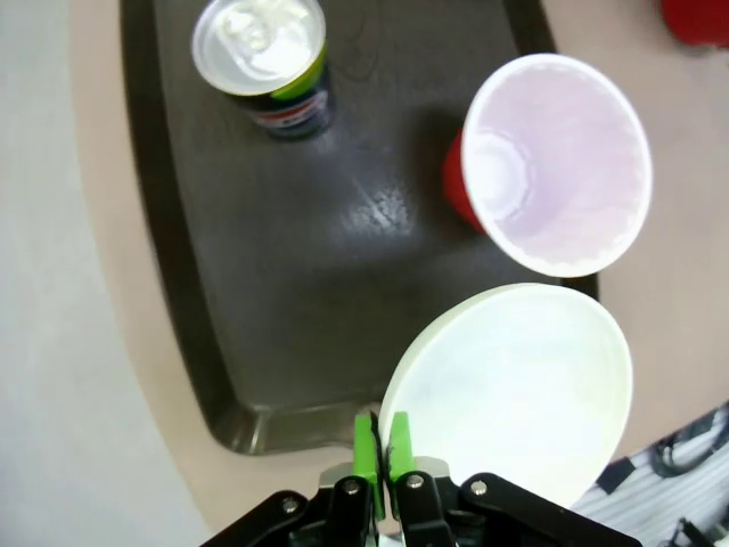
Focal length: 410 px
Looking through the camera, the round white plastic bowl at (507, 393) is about 6.1 inches away.
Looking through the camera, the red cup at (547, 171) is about 9.3 inches away.
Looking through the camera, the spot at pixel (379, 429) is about 5.2 inches away.
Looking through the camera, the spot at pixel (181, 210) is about 10.1 inches away.
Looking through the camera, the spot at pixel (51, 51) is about 29.9 inches away.
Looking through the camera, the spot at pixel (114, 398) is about 43.4 inches away.
